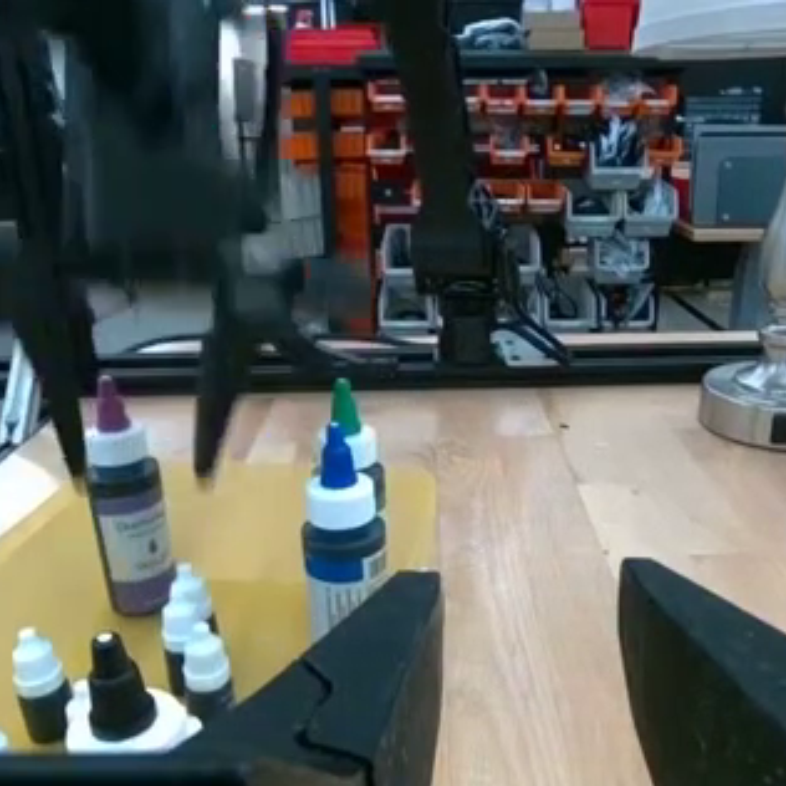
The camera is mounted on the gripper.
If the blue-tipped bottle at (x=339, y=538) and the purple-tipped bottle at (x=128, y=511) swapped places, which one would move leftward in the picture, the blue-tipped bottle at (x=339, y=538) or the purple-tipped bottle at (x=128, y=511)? The blue-tipped bottle
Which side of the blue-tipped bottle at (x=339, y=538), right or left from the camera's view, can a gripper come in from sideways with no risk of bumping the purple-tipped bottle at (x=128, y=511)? Right
